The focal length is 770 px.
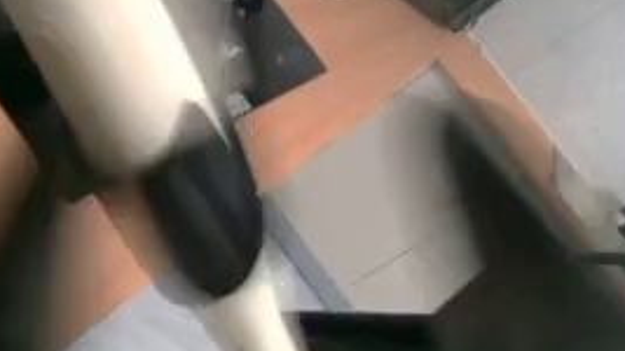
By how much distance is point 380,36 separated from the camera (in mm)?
1409

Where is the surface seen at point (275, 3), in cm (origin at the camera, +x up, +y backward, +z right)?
(24.3, -105.9, -5.7)

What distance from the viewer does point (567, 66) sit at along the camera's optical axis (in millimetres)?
1908

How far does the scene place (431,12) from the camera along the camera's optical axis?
1751mm

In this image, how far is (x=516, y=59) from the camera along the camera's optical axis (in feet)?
6.346

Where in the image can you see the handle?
[193, 202]

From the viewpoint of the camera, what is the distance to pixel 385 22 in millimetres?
1471

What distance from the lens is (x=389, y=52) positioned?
1387 mm

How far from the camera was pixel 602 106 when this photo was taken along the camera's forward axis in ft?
6.257

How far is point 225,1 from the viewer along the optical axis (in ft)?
2.936
